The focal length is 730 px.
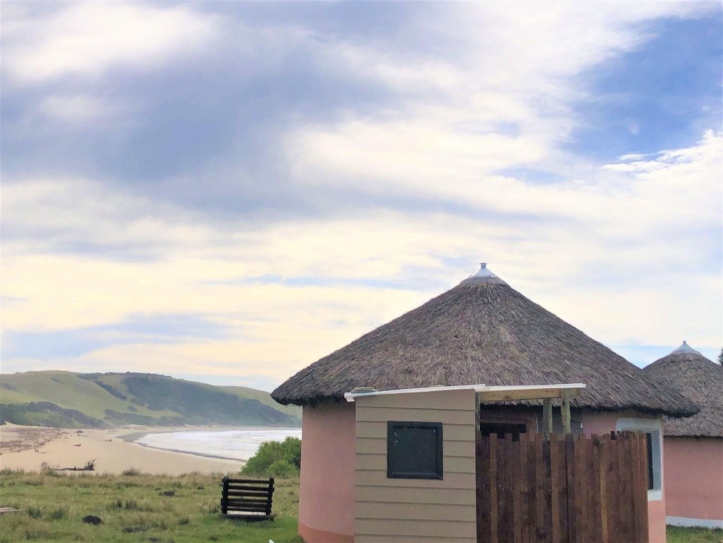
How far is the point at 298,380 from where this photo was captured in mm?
14562

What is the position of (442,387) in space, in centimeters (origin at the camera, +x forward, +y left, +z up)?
(908, -101, -144)

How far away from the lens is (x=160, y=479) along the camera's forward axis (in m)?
28.1

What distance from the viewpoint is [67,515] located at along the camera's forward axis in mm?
16422

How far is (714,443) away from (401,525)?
13879 millimetres

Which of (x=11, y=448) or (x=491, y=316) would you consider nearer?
(x=491, y=316)

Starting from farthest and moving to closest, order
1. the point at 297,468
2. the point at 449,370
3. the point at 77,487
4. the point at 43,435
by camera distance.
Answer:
the point at 43,435, the point at 297,468, the point at 77,487, the point at 449,370

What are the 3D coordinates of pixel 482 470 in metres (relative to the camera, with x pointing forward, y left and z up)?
(9.52, -1.57, -2.59)

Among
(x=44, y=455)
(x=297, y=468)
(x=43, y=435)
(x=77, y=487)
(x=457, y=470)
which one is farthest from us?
(x=43, y=435)

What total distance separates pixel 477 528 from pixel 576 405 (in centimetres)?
353

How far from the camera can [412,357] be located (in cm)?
1289

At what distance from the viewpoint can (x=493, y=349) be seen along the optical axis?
13.1m

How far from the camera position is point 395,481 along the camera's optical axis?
9.02 metres

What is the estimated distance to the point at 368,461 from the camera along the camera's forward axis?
9031 millimetres

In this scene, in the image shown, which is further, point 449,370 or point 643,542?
point 449,370

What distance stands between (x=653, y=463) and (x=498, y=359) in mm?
3907

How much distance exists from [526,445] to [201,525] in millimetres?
8944

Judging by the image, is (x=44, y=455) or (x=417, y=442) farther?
(x=44, y=455)

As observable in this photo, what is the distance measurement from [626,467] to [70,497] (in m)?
16.2

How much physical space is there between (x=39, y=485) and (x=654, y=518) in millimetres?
19005

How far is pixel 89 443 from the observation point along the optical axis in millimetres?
64375

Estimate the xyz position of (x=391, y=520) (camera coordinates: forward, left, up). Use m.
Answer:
(8.96, -0.36, -3.04)

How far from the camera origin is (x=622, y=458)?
32.1ft
